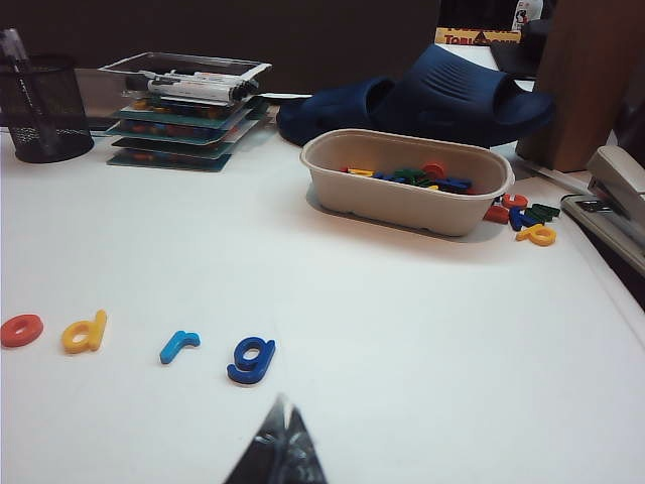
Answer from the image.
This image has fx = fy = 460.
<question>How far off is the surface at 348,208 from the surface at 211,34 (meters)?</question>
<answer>About 0.382 m.</answer>
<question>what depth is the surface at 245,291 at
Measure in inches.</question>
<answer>About 13.3 in.</answer>
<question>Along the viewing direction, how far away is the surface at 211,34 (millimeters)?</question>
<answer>About 642 mm.</answer>
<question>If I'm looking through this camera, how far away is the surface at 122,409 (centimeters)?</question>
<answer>About 25.2 cm.</answer>
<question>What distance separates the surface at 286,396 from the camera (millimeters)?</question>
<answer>About 262 mm.</answer>
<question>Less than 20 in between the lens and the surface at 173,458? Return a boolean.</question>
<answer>True</answer>
